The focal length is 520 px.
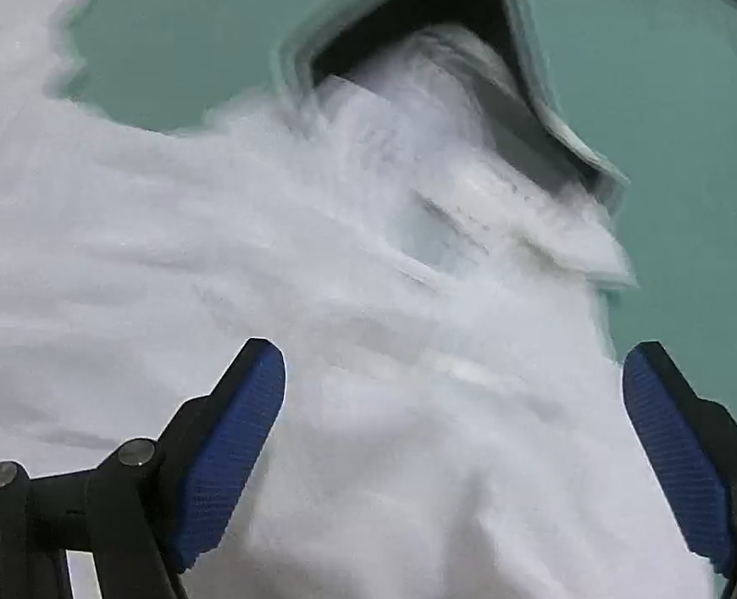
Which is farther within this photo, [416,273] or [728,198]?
[728,198]

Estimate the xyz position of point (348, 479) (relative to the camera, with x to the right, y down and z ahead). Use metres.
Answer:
(-0.010, 0.077, 0.214)

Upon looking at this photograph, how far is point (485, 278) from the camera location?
269 millimetres

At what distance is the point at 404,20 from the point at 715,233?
0.298 meters

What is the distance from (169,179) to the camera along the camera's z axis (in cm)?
26.0

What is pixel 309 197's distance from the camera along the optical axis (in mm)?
273

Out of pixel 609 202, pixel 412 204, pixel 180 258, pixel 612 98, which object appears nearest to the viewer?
pixel 180 258

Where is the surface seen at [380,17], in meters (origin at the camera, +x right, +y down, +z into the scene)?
(0.003, -0.188, 0.315)

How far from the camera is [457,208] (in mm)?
288

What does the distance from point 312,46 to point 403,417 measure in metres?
0.229

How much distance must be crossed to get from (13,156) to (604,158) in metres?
0.414

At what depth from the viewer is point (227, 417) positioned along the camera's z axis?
0.093 m

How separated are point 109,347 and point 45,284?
4.9 cm

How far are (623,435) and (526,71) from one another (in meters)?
0.223

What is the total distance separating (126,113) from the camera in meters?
0.295

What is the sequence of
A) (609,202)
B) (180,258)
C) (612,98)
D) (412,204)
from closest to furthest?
(180,258) < (412,204) < (609,202) < (612,98)

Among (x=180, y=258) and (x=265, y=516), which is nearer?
(x=265, y=516)

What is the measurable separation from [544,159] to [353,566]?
0.856 ft

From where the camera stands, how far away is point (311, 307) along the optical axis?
245mm

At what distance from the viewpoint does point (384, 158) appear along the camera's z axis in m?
0.291

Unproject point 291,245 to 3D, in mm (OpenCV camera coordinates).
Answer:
(-38, -26, 257)

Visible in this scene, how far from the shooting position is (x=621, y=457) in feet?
0.756

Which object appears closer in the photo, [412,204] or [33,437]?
[33,437]
